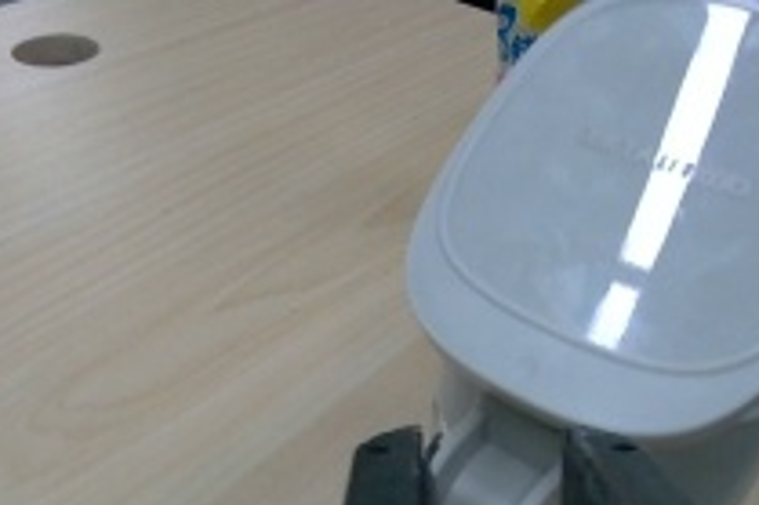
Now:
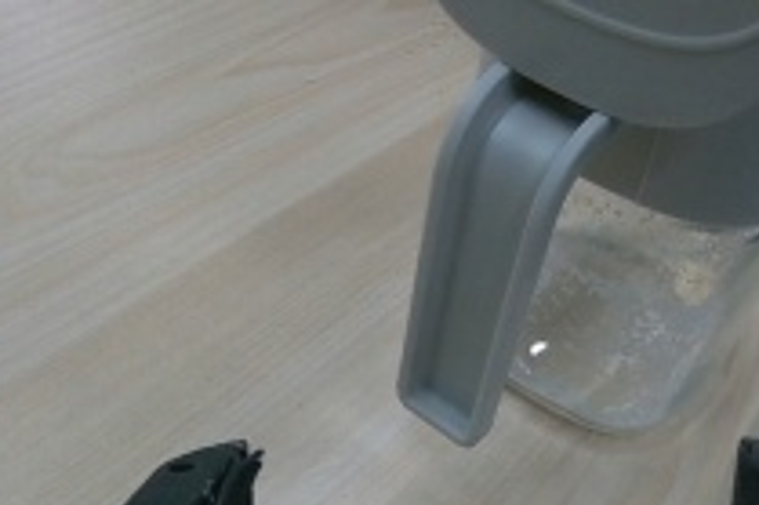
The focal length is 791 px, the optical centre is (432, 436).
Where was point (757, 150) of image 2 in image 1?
[687, 488]
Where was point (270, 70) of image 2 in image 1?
[258, 301]
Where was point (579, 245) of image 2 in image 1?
hidden
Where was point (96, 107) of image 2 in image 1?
[97, 352]
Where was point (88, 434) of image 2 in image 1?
out of view
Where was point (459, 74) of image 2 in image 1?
hidden
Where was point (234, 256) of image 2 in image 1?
out of view
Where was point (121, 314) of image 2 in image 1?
out of view
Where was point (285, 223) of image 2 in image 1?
[273, 466]
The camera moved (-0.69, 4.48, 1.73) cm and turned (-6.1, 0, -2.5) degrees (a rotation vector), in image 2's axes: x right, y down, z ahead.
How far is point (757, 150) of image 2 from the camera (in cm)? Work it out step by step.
In image 1: (687, 488)
Lens distortion: small
Corrected for the turn = (687, 488) rotated by (6.1, 0, 2.5) degrees = (686, 415)
Shift in y = 415 − 150 = 265 px
Pixels from centre = 415 − 436 = -21 px
Depth = (focal length × move down − pixels from centre × move ahead) / shift = (791 × 4.48 − (-21) × 1.73) / 265 = (3543.68 − (-36.33)) / 265 = 3580.01 / 265 = 13.5 cm
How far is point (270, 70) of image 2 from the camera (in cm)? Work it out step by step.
In image 1: (258, 301)
Lens distortion: small
Corrected for the turn = (258, 301) rotated by (6.1, 0, 2.5) degrees = (262, 205)
Shift in y = 205 − 70 = 135 px
Pixels from centre = 205 − 436 = -231 px
Depth = (focal length × move down − pixels from centre × move ahead) / shift = (791 × 4.48 − (-231) × 1.73) / 135 = (3543.68 − (-399.63)) / 135 = 3943.31 / 135 = 29.2 cm
